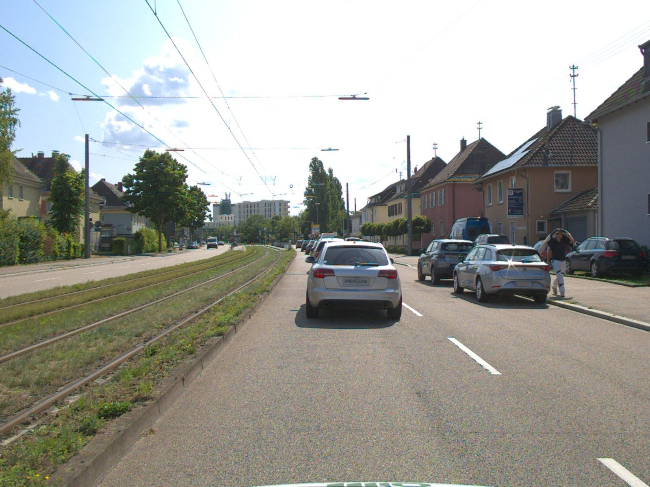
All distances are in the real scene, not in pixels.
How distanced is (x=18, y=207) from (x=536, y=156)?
41.6 meters

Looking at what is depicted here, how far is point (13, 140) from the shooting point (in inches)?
1574

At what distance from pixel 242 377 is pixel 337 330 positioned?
4.00 metres

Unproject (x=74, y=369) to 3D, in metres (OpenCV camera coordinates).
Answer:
(-2.83, 1.35, 7.51)

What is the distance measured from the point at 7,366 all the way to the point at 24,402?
183 centimetres

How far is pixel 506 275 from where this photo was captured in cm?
1594

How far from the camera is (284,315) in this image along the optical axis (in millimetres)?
13137

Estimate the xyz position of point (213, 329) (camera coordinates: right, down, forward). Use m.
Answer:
(-1.66, 1.22, 9.82)

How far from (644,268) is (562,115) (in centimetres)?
2379

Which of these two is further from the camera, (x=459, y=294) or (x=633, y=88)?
(x=633, y=88)

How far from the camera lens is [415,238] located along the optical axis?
251 ft

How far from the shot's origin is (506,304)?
16219mm

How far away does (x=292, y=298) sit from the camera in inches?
677

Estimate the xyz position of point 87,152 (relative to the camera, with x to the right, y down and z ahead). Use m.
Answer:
(-21.34, -7.80, 59.55)

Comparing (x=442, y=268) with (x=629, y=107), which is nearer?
(x=442, y=268)

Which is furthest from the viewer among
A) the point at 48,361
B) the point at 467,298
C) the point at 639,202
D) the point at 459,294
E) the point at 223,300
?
the point at 639,202

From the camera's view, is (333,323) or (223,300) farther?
(223,300)

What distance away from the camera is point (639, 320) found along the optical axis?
12218 millimetres

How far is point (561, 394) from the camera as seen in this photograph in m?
6.61

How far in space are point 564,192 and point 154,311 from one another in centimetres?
3263

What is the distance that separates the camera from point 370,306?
38.0ft

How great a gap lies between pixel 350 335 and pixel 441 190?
56.2m

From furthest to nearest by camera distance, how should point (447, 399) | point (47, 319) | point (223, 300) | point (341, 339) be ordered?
point (223, 300) > point (47, 319) > point (341, 339) > point (447, 399)
